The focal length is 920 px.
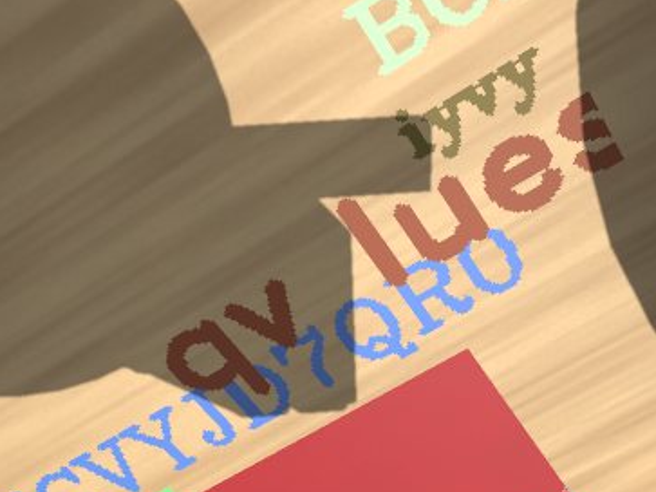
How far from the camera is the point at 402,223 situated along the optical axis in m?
0.14

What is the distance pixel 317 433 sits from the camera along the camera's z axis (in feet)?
0.54

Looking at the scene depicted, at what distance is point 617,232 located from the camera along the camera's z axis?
14.6cm

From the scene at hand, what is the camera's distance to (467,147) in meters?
0.14

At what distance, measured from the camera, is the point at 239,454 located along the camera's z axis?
0.17 metres

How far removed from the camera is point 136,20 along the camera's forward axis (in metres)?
0.13

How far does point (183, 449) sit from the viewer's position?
164 mm
